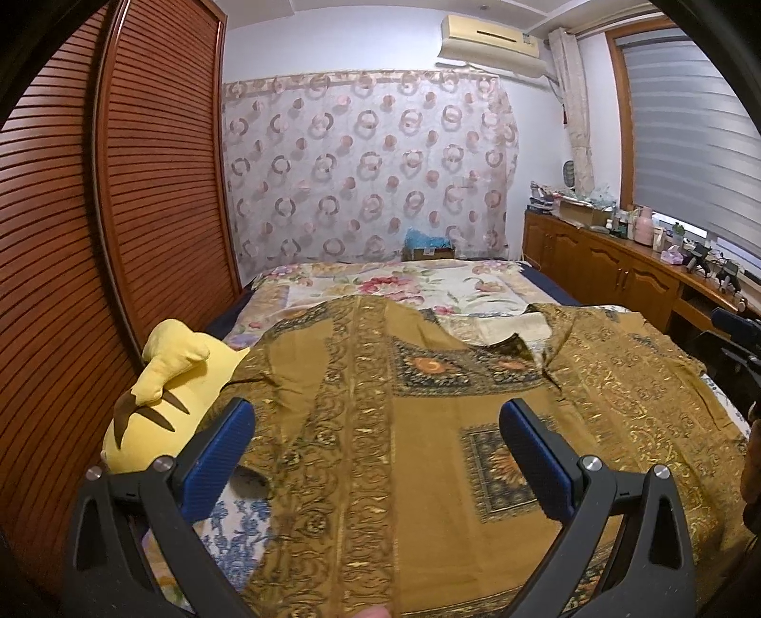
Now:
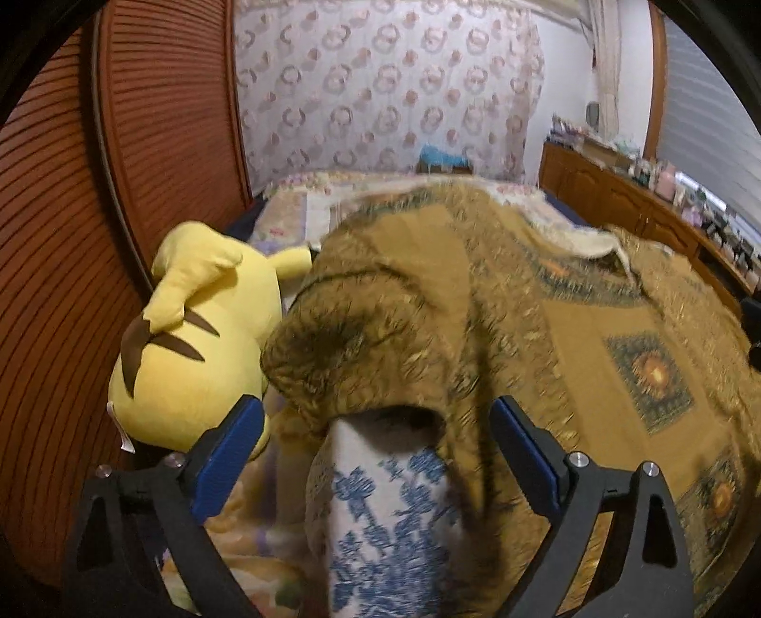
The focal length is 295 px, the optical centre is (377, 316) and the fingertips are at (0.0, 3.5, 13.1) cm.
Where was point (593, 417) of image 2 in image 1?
[412, 499]
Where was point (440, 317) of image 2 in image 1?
[288, 414]
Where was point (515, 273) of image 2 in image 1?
[373, 376]
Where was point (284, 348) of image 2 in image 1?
[204, 427]
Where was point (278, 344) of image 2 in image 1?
[201, 424]
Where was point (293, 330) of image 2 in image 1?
[209, 416]
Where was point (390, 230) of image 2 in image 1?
[283, 345]
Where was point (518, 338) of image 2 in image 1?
[346, 431]
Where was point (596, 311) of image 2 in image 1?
[465, 401]
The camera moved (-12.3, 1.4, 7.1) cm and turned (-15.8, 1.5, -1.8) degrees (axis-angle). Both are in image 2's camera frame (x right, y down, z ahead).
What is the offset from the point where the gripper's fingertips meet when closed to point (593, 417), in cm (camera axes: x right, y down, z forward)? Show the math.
Match in image 1: (412, 499)
Lens distortion: too large to triangulate
Depth by eye ≈ 14.4 cm
Right of the camera ≈ 14.0 cm
Down from the camera ≈ 6.6 cm
Offset = (right, down, depth) - fingertips = (14.0, 6.6, 14.4) - (0.0, 3.5, 13.1) = (14.0, 3.1, 1.3) cm
Would closing now pinch that exact spot? no
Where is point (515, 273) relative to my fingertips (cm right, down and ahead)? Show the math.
Match in image 1: (373, 376)
Lens distortion: too large to triangulate
Depth by eye ≈ 21.6 cm
Right of the camera ≈ 11.1 cm
Down from the camera ≈ -3.4 cm
Offset = (right, down, depth) - fingertips = (11.1, -3.4, 21.6) - (0.0, 3.5, 13.1) = (11.1, -6.9, 8.5) cm
Would closing now pinch that exact spot? no
